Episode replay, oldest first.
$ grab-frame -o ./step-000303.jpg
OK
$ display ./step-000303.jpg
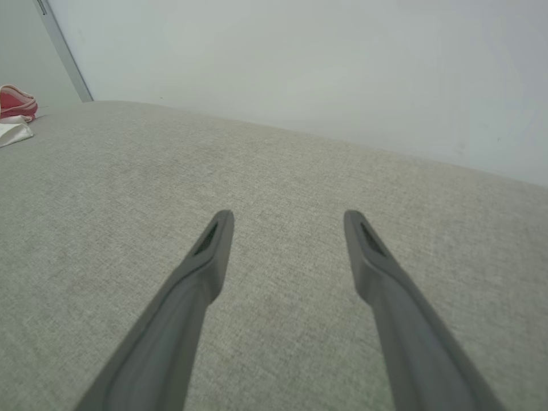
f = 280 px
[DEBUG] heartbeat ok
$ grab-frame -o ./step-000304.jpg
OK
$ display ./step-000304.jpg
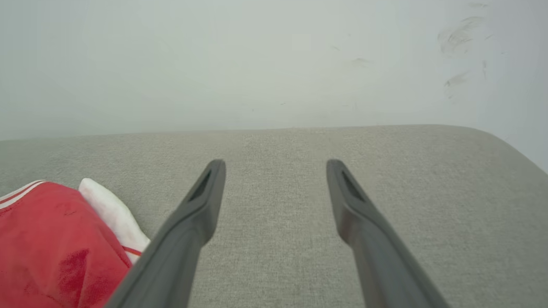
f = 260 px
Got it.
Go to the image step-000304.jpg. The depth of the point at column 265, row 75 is 55 cm.
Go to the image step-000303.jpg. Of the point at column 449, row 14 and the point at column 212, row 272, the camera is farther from the point at column 449, row 14.
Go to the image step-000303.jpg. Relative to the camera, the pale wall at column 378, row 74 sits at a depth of 38 cm.
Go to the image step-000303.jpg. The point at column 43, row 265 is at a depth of 18 cm.
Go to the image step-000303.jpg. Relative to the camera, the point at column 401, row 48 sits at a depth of 35 cm.
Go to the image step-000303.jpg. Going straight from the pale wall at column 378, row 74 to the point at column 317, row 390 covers 40 cm.
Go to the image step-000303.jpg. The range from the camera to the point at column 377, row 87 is 40 cm.
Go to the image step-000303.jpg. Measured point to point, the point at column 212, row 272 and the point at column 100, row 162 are 27 cm apart.
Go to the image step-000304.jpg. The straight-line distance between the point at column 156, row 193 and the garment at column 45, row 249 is 12 cm.
